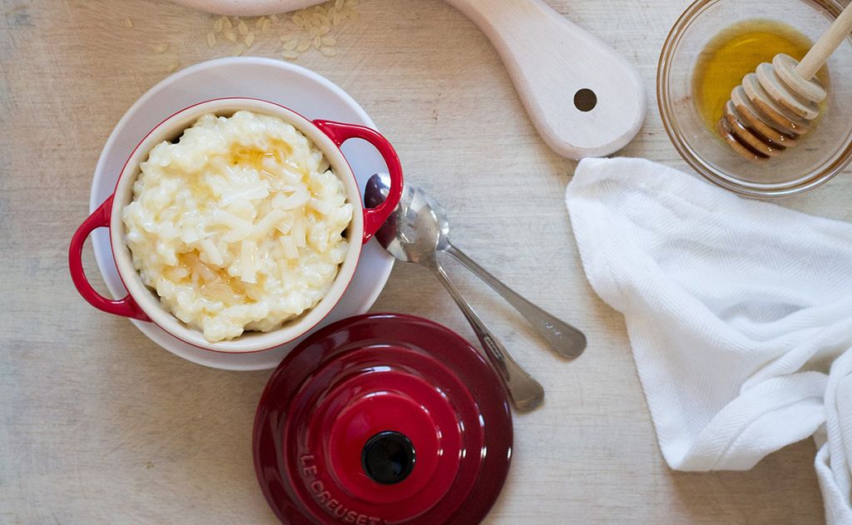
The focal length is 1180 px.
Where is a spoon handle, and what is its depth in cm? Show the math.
Pixel: (497, 353)
Edges: (433, 263), (536, 408)
Size in pixels = √((536 - 433)² + (408 - 263)²) = 178 px
Real size ≈ 7.9 cm
Distance = focal length × real size / size in pixels = 1180 × 7.9 / 178 = 52.4 cm
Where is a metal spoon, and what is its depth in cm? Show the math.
Pixel: (422, 249)
Edges: (373, 177), (534, 408)
Size in pixels = √((534 - 373)² + (408 - 177)²) = 282 px
Real size ≈ 12.3 cm
Distance = focal length × real size / size in pixels = 1180 × 12.3 / 282 = 51.5 cm
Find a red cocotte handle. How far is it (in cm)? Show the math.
Pixel: (81, 277)
Edges: (83, 220), (111, 313)
Size in pixels = √((111 - 83)² + (313 - 220)²) = 97 px
Real size ≈ 3.8 cm
Distance = focal length × real size / size in pixels = 1180 × 3.8 / 97 = 46.2 cm
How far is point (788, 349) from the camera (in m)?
0.519
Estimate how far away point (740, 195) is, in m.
0.529
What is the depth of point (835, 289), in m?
0.526
